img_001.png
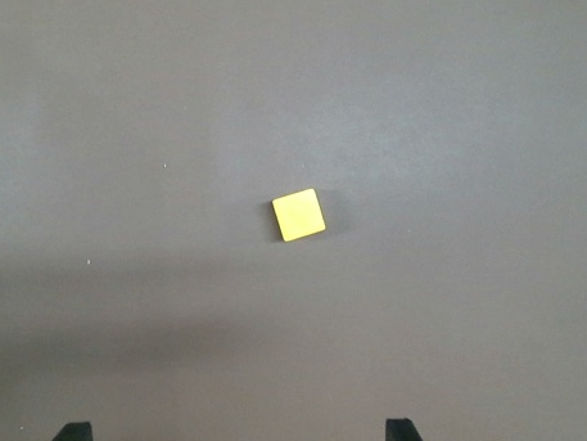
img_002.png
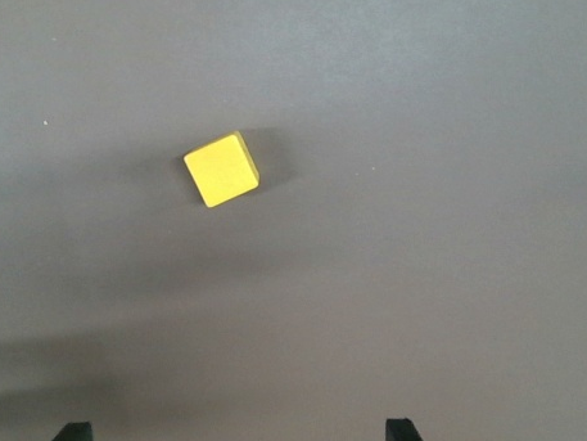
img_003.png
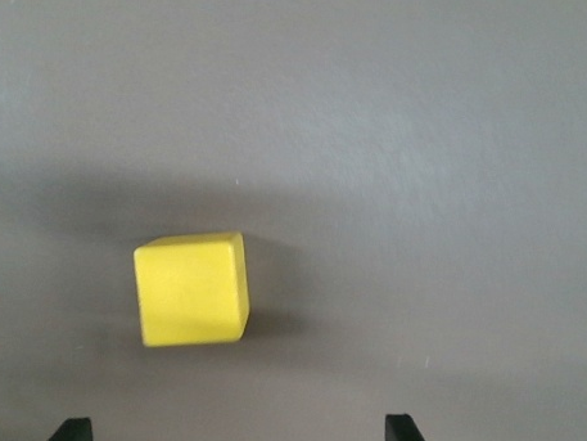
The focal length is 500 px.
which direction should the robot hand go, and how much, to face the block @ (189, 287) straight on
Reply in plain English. I'd say 3.0 centimeters to the left and 2.9 centimeters up.
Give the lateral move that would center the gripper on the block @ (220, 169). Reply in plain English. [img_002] My estimate is 3.2 centimeters to the left.
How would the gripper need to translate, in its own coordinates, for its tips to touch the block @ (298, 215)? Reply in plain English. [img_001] Estimate: 4.5 centimeters to the right, 4.9 centimeters up and 42.3 centimeters forward.
